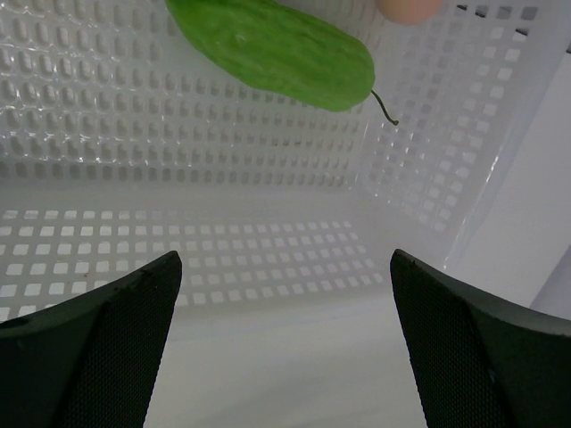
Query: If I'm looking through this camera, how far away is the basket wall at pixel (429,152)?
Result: Approximately 24.6cm.
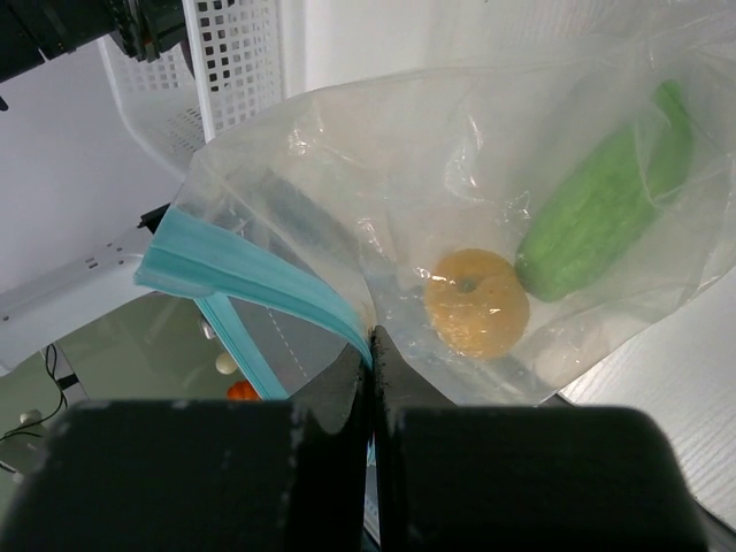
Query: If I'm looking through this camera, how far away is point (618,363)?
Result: Approximately 31.8cm.
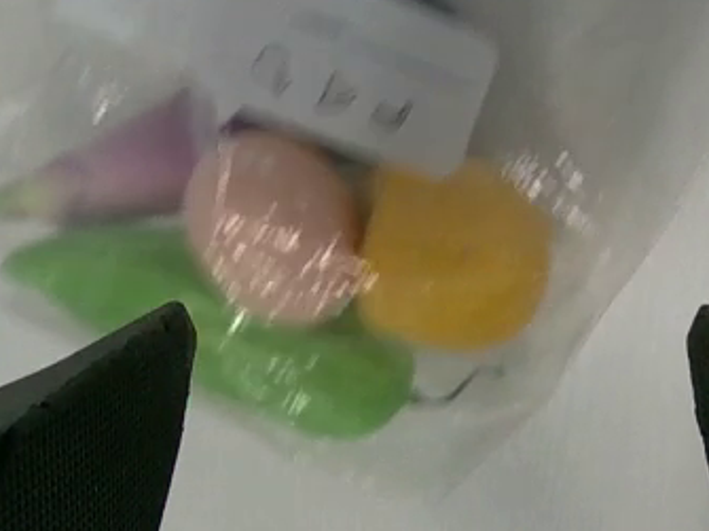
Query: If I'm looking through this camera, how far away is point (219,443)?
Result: Approximately 35.8cm.
